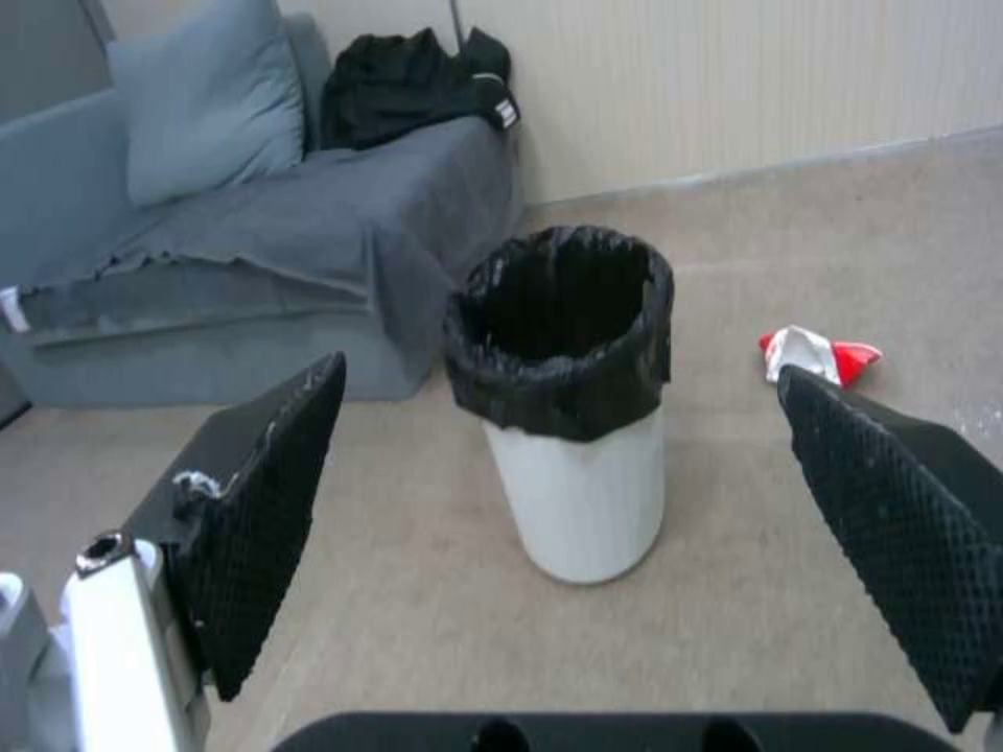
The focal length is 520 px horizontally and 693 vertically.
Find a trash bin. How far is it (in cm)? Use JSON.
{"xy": [559, 320], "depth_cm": 69.5}
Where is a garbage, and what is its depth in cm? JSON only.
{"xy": [841, 361], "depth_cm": 70.8}
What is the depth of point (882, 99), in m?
1.197
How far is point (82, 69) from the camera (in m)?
1.727
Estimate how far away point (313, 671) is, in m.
0.639
